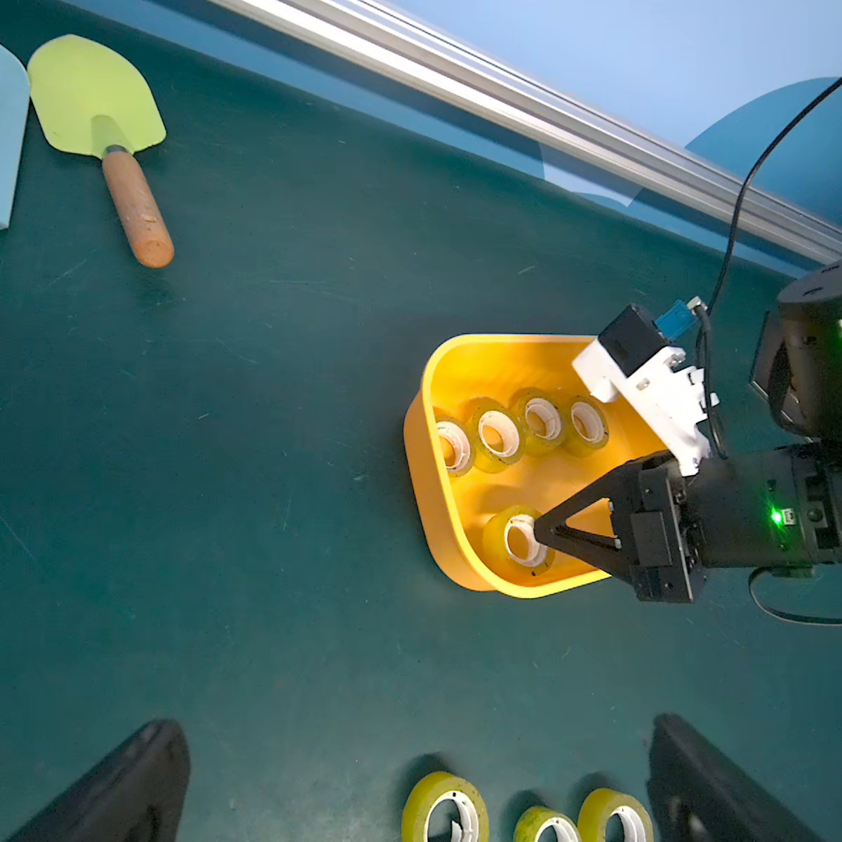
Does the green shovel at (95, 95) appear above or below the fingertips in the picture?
Above

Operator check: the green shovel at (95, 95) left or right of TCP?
Left

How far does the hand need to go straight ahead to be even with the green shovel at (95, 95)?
31.8 centimetres

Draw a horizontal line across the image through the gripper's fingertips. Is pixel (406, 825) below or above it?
Below

